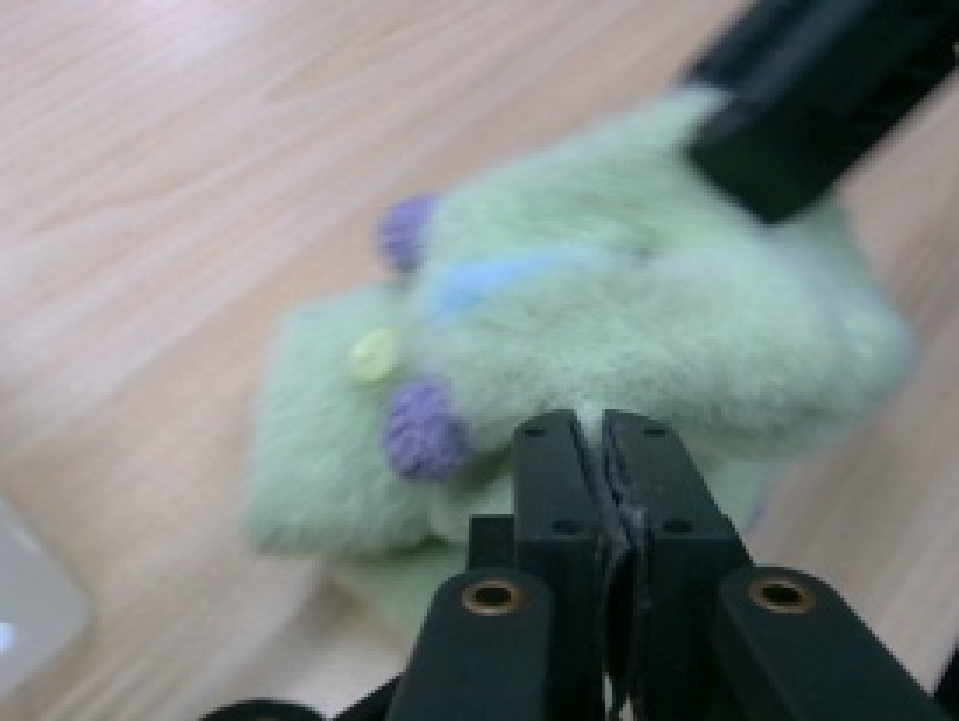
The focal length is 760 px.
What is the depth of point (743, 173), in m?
0.115
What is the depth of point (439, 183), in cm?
23.3
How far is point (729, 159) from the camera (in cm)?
11.4
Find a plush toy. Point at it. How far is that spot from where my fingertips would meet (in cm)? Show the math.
Where the fingertips would meet: at (593, 470), depth ≈ 11.4 cm
Plush toy: at (593, 292), depth ≈ 10.2 cm
Ahead = object depth - fingertip depth = 10.2 - 11.4 = -1.2 cm
Right of the fingertips ≈ -0.1 cm
Down from the fingertips ≈ -2.5 cm
Distance = √(ahead² + right² + down²) = √((-1.2)² + (-0.1)² + (-2.5)²) = 2.8 cm
